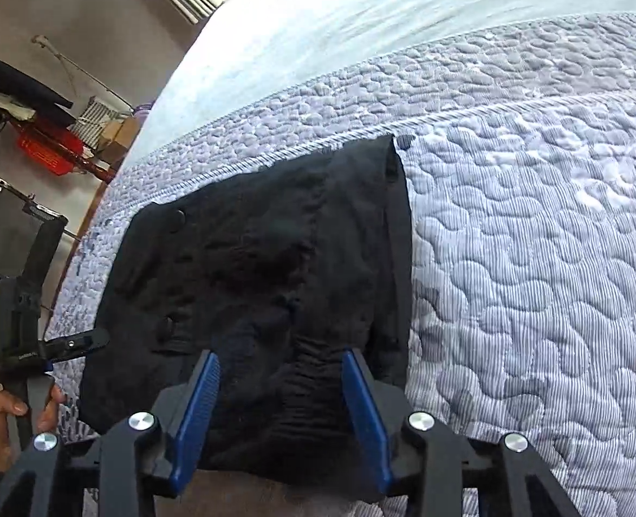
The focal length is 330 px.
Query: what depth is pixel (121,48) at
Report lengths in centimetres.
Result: Approximately 171.7 centimetres
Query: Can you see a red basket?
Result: Yes
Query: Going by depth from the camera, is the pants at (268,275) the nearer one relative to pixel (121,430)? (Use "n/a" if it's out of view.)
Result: No
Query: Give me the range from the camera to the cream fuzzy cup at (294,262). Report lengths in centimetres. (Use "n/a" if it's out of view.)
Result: n/a
